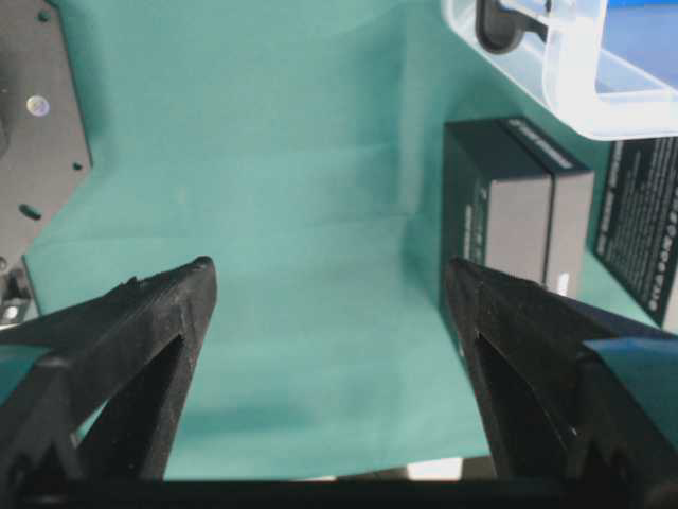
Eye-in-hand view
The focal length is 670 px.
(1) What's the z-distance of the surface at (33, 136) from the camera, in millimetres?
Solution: 366
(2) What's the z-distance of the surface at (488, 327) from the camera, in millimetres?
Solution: 130
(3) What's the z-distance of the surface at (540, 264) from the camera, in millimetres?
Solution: 359
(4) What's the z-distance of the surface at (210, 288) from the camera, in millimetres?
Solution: 164
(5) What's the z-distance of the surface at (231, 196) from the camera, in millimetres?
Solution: 406
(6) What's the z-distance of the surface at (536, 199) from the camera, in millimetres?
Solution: 339
